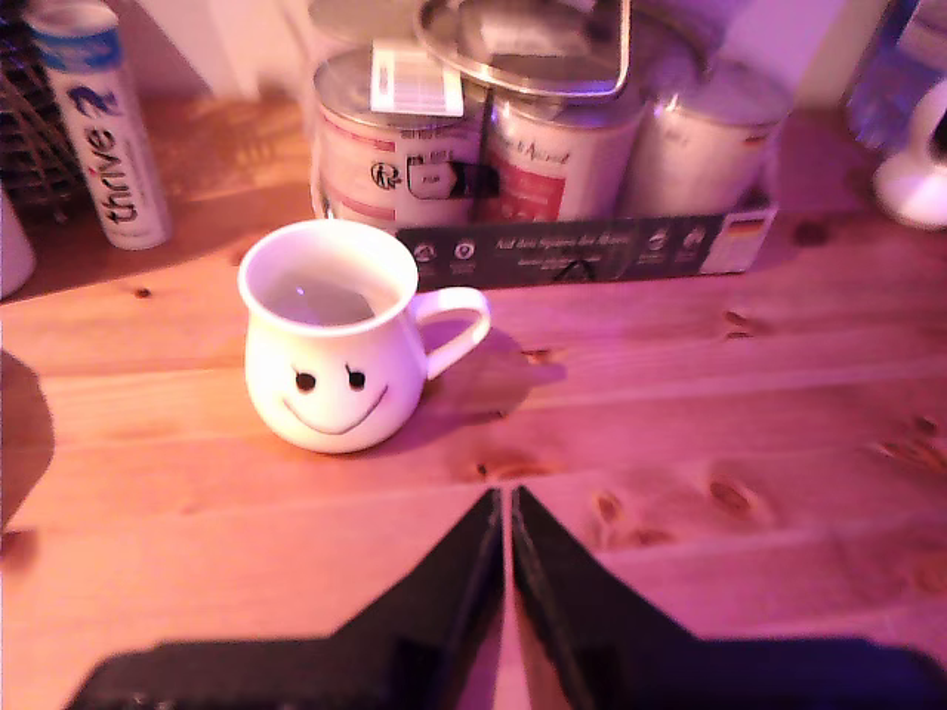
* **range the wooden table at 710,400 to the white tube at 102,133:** 384 mm
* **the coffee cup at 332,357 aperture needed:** 111 mm
